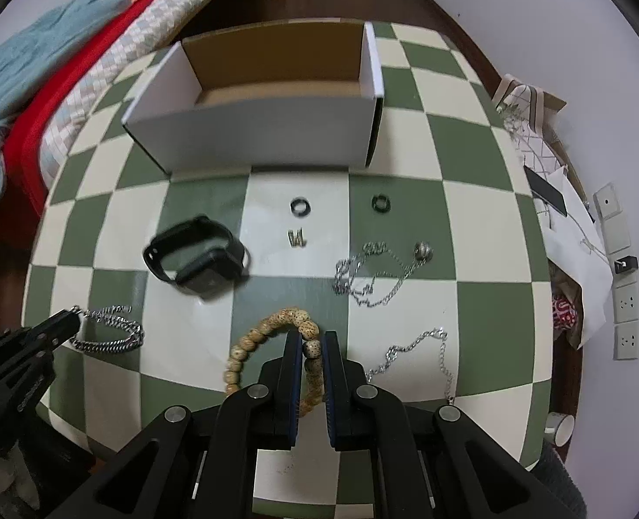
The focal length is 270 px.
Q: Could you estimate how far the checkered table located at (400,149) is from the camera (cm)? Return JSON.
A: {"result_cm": 19.8}
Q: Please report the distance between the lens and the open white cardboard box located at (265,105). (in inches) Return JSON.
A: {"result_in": 5.3}
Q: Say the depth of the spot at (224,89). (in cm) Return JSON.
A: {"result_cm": 22.7}
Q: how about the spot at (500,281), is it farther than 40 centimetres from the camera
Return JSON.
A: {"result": false}
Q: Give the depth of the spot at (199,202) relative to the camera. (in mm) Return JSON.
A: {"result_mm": 190}
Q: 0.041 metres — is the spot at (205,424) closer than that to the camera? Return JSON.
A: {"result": false}
